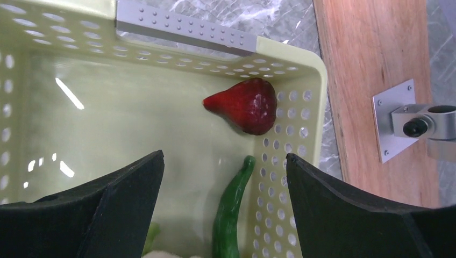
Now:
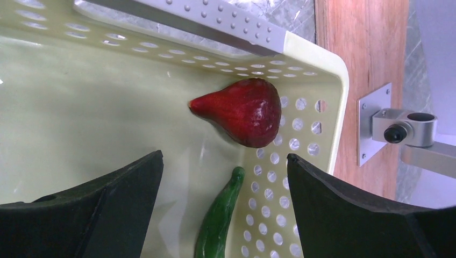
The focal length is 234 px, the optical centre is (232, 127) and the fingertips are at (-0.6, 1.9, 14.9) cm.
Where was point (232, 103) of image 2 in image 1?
[233, 98]
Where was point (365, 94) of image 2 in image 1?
[381, 91]
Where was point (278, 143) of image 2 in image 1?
[278, 131]
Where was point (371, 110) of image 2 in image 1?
[390, 106]
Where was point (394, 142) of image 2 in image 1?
[414, 136]
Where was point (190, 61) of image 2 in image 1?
[199, 67]
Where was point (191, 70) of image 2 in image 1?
[204, 75]
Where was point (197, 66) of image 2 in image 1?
[207, 72]
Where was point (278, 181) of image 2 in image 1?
[279, 165]
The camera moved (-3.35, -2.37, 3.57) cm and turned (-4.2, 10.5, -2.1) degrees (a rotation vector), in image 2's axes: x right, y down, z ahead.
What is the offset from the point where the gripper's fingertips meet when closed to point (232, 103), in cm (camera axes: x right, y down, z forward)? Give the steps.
Same point in image 1: (233, 98)
Lens distortion: small
Corrected for the turn = (233, 98) rotated by (4.2, -10.5, 2.1) degrees = (191, 79)
Parallax in x = 191 - 232 = -41 px
Pixels from centre = 191 - 232 = -41 px
Depth = (focal length * move right - pixels from centre * move ahead) / parallax = (234 * (-3.35) - (-41) * 3.57) / (-41) = (-783.9 - (-146.37)) / (-41) = -637.53 / (-41) = 15.5 cm
Right of the camera = (x - centre x) * depth / focal length = (232 - 232) * 15.5 / 234 = 0.0 cm
Down from the camera = (y - centre y) * depth / focal length = (103 - 127) * 15.5 / 234 = -1.6 cm
From the fingertips = (right, down, depth) - fingertips = (0.0, -1.6, 15.5) - (-0.6, 1.9, 14.9) = (0.6, -3.5, 0.6) cm
If I closed now, would that point be between the fingertips? no
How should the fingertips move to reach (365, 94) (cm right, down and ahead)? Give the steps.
Same point in image 1: (381, 91)
Lens distortion: small
Corrected for the turn = (381, 91) rotated by (4.2, -10.5, 2.1) degrees = (329, 82)
Parallax in x = 329 - 365 = -36 px
Pixels from centre = 329 - 232 = 97 px
Depth = (focal length * move right - pixels from centre * move ahead) / parallax = (234 * (-3.35) - 97 * 3.57) / (-36) = (-783.9 - 346.29) / (-36) = -1130.19 / (-36) = 31.4 cm
Right of the camera: about 18.0 cm
Down from the camera: about -4.5 cm
From the fingertips = (right, down, depth) - fingertips = (18.0, -4.5, 31.4) - (-0.6, 1.9, 14.9) = (18.6, -6.4, 16.5) cm
If I closed now, would that point be between the fingertips? no
